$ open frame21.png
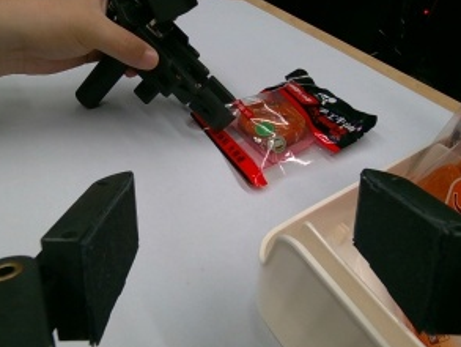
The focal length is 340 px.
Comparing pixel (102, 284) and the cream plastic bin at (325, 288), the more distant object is the cream plastic bin at (325, 288).
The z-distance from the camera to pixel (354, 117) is thirty-five centimetres.
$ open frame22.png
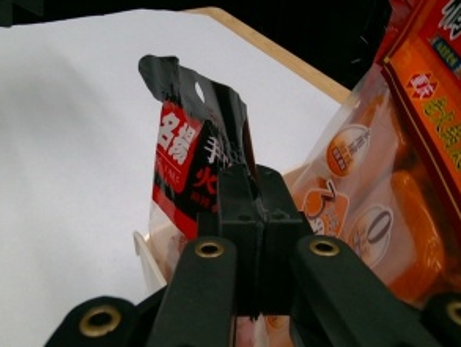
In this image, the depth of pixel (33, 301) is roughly twenty-four centimetres.
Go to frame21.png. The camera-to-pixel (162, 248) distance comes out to twenty-three centimetres.
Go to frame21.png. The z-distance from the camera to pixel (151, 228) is twenty-four centimetres.
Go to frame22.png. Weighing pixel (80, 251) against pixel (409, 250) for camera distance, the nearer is pixel (409, 250).
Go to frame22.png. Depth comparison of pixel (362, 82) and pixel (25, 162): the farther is pixel (25, 162).
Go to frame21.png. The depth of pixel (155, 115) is thirty-four centimetres.
